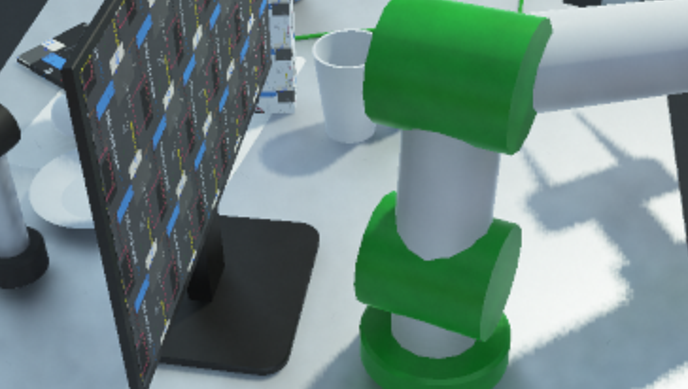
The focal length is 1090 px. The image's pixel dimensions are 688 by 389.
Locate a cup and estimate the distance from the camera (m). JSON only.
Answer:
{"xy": [343, 84], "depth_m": 1.252}

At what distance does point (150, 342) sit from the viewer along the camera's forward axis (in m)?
0.857

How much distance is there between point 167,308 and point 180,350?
0.153 m

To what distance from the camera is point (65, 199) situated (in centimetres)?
123.5

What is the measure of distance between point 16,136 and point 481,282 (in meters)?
0.473

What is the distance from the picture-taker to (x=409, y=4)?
0.856 meters

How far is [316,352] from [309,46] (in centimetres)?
56.4

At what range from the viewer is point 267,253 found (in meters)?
1.148

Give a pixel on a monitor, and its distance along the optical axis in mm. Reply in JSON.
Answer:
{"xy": [186, 129], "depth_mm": 912}

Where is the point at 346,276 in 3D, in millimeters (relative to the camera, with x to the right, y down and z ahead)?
(3, 85, 1134)

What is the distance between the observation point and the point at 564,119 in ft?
4.405

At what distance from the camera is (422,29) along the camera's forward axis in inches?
32.97

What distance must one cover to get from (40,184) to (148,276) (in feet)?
1.491

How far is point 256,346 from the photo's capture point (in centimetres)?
104.3

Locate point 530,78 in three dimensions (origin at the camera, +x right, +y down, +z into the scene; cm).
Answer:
(13.9, -8.7, 84.7)

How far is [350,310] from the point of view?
1095 mm
